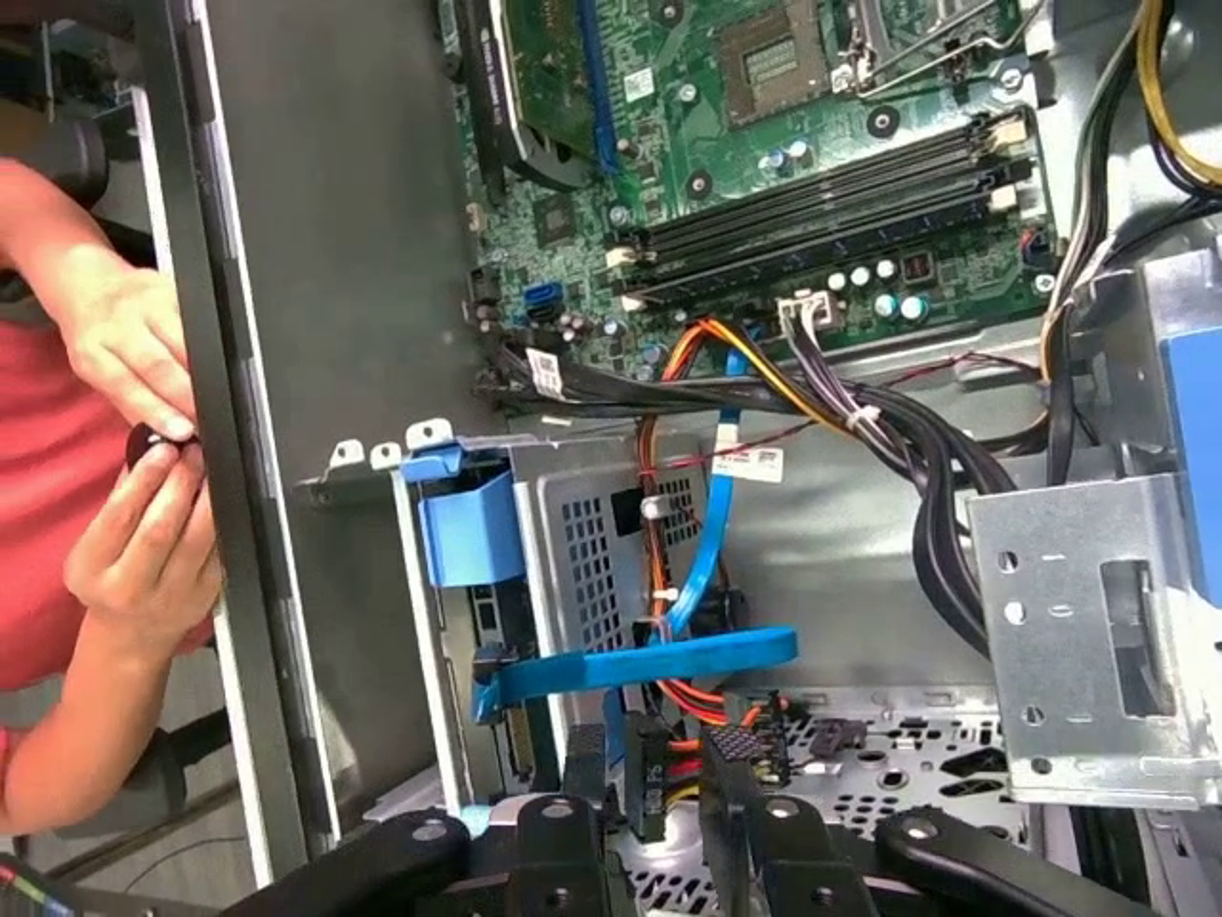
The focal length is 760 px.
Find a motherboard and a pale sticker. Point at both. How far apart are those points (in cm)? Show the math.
Motherboard: at (676, 161), depth ≈ 32.7 cm
Pale sticker: at (638, 85), depth ≈ 33.3 cm
Difference across the image ≈ 4.0 cm
Depth difference = 33.3 - 32.7 = 0.6 cm
Total distance = √(difference across the image² + depth difference²) = √(4.0² + 0.6²) = 4.0 cm
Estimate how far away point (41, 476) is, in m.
0.641
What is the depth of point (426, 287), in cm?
34.2
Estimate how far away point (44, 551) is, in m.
0.644
